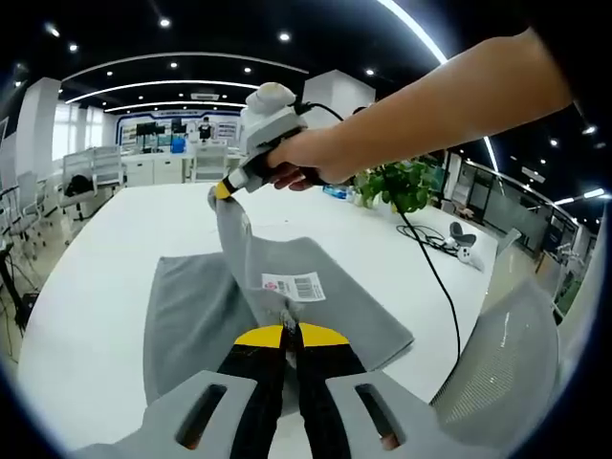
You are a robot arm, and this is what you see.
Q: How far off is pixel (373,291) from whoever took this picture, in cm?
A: approximately 38.6 cm
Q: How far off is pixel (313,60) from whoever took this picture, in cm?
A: approximately 271.8 cm
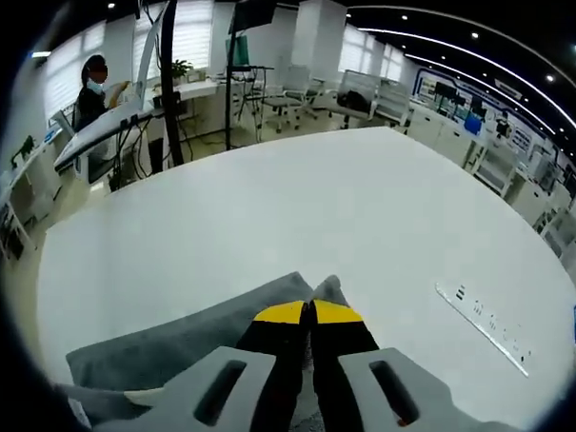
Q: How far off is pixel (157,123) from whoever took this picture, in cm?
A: approximately 165.7 cm
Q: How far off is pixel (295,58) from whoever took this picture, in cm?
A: approximately 315.9 cm
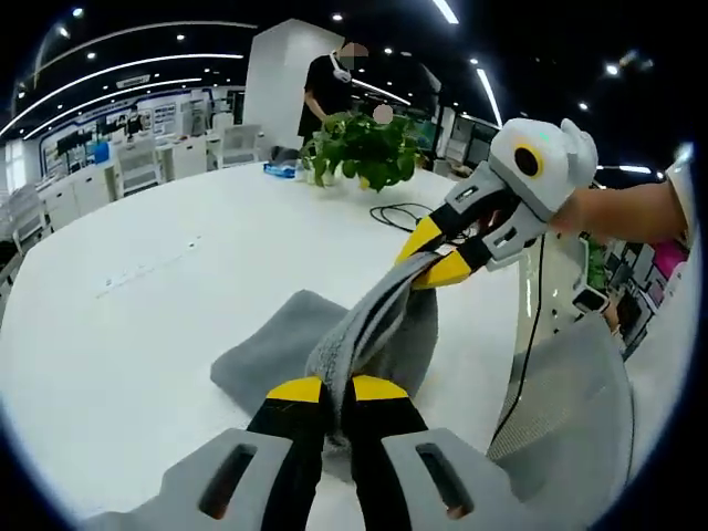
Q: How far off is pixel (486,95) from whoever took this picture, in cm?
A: approximately 344.6 cm
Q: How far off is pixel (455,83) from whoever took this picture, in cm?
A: approximately 365.0 cm
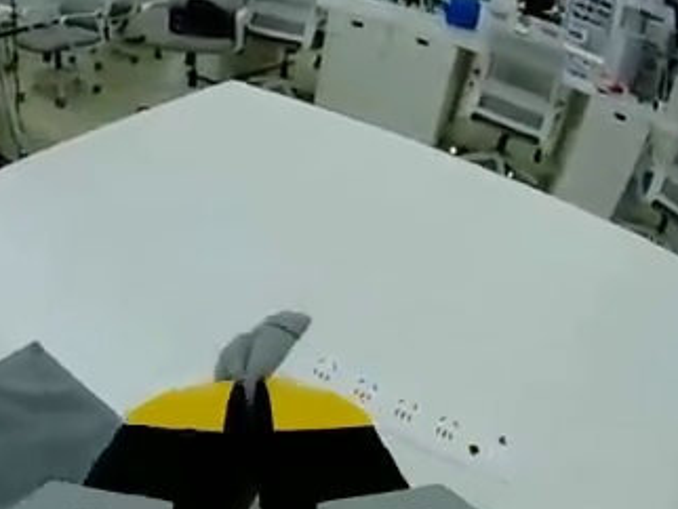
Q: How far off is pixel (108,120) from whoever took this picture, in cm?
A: approximately 217.0 cm
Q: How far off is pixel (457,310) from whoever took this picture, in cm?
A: approximately 51.2 cm
